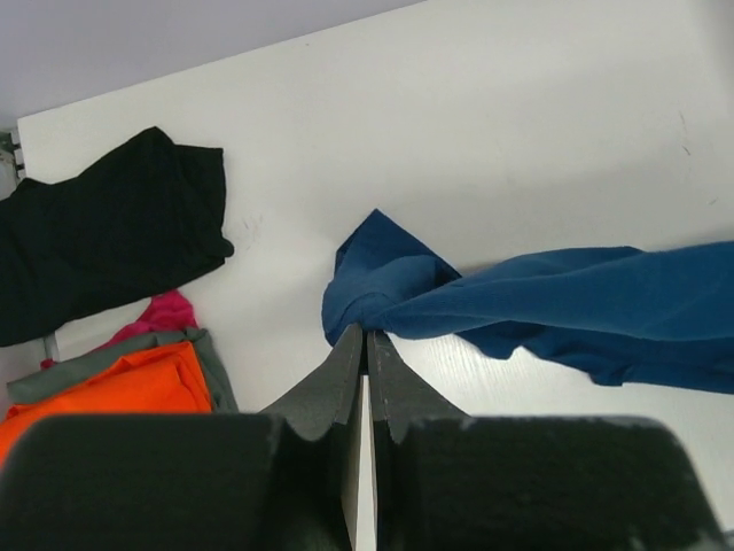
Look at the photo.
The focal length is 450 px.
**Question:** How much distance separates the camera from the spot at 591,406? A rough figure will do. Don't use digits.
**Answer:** Fifty-one centimetres.

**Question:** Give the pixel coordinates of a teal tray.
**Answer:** Can't see any teal tray.

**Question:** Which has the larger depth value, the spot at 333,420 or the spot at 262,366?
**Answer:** The spot at 262,366.

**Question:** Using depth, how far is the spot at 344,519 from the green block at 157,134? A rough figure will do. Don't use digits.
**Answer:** No green block in this image.

